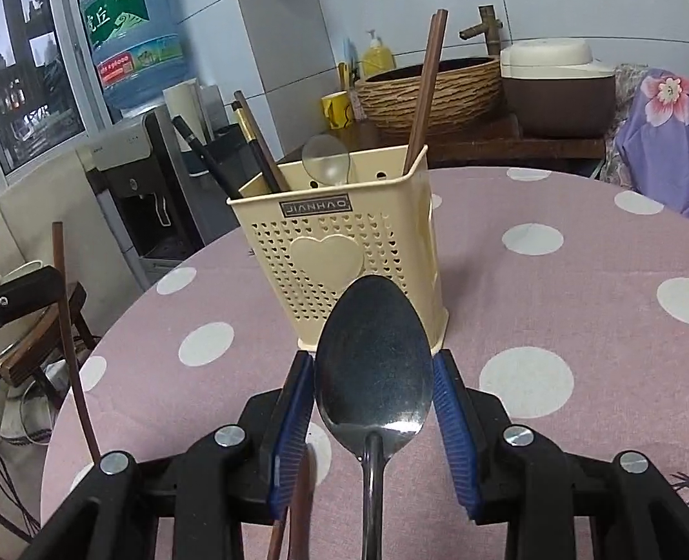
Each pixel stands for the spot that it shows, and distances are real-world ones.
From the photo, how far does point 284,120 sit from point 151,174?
39.3 cm

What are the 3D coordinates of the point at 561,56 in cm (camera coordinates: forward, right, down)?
(53.9, 37.7, -39.2)

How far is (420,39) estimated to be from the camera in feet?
3.411

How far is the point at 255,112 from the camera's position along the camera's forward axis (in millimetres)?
997

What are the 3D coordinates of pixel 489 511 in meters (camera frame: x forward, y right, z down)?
(0.063, 0.027, 0.045)

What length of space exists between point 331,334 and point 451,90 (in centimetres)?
77.7

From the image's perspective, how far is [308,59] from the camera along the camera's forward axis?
3.553ft

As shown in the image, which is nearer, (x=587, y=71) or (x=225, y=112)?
(x=587, y=71)

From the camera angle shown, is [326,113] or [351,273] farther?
[326,113]

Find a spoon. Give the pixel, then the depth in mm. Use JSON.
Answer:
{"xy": [373, 361], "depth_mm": 115}

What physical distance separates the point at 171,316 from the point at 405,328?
43.9 cm

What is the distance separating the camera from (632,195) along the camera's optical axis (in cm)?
41.6

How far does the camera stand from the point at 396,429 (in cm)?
11.2

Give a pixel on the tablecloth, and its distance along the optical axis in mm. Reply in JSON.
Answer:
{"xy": [631, 361], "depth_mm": 238}

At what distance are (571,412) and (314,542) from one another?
0.188m

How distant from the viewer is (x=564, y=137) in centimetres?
64.0

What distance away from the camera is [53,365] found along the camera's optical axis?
0.585 meters

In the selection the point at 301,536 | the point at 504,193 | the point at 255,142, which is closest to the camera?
the point at 301,536

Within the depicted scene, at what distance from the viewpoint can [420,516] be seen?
0.671 feet
